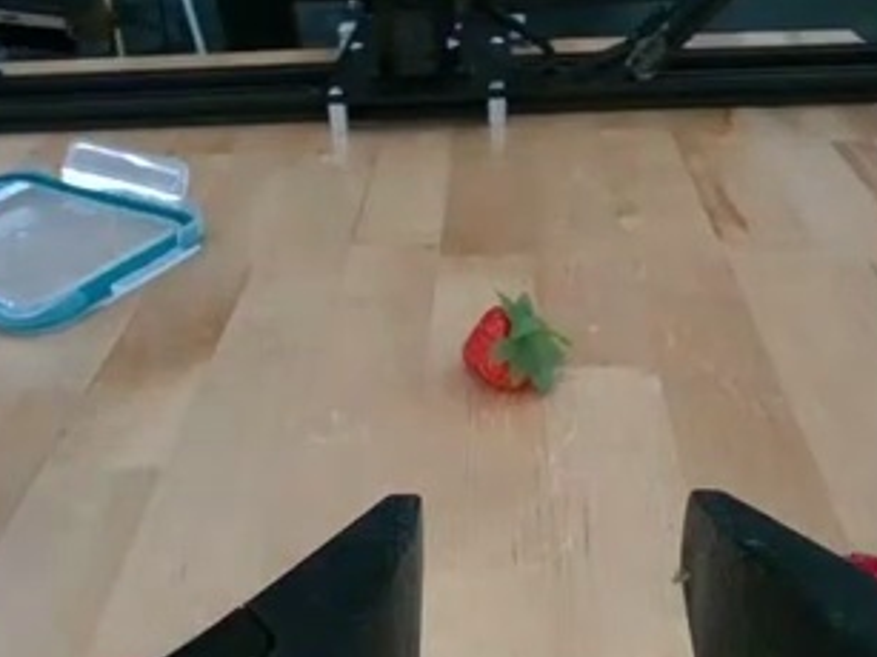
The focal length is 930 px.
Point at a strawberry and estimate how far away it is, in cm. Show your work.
Position in the image: (515, 347)
Endpoints: (483, 317), (554, 388)
Size in the image = √((554 - 483)² + (388 - 317)²) = 100 px
Physical size ≈ 3.9 cm
Distance = focal length × physical size / size in the image = 930 × 3.9 / 100 = 36.3 cm
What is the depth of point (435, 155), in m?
0.58
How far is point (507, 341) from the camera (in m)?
0.36
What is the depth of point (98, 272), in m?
0.44
